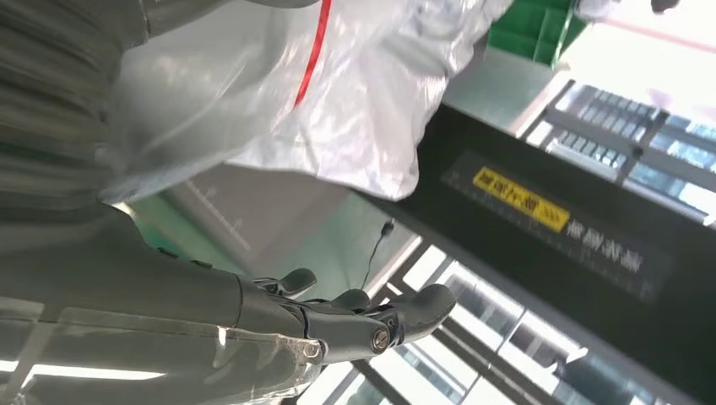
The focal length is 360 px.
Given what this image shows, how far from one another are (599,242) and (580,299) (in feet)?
0.157

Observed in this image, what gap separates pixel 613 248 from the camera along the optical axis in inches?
10.13

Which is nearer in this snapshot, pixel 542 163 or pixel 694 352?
pixel 694 352

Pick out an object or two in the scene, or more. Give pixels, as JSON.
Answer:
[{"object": "package", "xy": [339, 94]}]

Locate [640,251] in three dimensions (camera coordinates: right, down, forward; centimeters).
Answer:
(20.0, 3.1, 25.3)

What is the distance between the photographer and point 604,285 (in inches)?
9.66

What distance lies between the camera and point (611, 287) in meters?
0.244

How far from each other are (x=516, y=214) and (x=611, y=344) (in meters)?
0.104

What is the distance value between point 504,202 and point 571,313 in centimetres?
9.2

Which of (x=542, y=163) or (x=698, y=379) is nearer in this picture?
(x=698, y=379)

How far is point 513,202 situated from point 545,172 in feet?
0.136

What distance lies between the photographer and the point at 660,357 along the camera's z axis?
8.66 inches

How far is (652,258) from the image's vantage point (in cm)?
24.9

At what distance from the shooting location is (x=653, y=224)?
0.861ft

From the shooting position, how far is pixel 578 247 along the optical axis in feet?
0.858

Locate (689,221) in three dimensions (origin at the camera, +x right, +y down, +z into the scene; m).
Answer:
(0.239, 0.010, 0.259)

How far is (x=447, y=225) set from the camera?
0.288 meters
